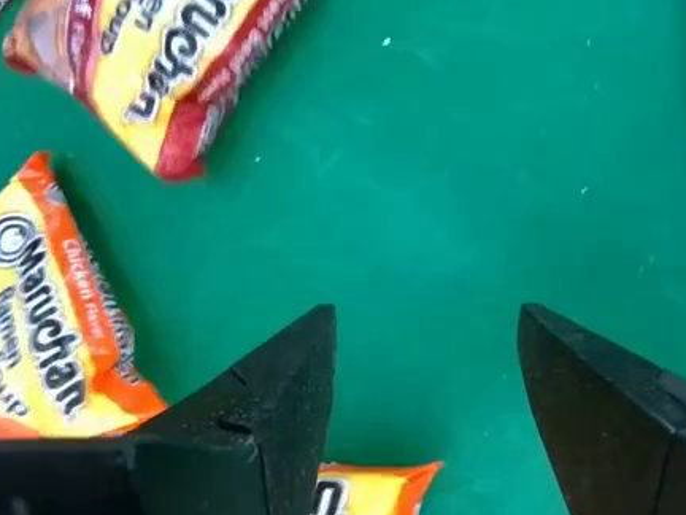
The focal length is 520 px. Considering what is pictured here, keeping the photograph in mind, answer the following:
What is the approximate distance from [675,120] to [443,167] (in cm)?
7.5

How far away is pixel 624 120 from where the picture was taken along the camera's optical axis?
0.156 metres

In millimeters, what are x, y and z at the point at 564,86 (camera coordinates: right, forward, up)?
(73, 164, 57)

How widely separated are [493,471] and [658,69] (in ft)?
0.460

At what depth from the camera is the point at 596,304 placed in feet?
0.520

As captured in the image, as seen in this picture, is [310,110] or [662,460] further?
[310,110]

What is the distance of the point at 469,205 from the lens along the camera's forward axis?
176mm

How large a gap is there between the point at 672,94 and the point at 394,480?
0.147 meters

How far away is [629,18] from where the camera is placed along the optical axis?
156 millimetres

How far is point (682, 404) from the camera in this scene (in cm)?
6.2

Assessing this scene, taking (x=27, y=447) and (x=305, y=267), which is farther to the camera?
(x=305, y=267)

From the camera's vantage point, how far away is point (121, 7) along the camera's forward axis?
0.620ft

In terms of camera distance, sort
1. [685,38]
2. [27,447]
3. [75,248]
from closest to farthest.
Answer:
[27,447], [685,38], [75,248]

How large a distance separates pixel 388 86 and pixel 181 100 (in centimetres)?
7.4

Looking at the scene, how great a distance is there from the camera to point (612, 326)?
0.157 metres

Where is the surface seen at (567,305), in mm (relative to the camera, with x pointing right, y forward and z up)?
(73, 162, -16)

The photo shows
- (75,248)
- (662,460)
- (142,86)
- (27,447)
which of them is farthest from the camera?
(75,248)

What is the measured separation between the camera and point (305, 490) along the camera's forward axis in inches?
3.31

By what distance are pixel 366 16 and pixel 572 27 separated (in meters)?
0.075

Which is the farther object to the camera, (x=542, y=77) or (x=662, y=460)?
(x=542, y=77)

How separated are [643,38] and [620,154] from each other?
0.038 meters

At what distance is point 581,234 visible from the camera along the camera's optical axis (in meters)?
0.161

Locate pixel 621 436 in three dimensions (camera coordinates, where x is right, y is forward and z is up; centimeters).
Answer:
(3.7, 6.7, -2.4)
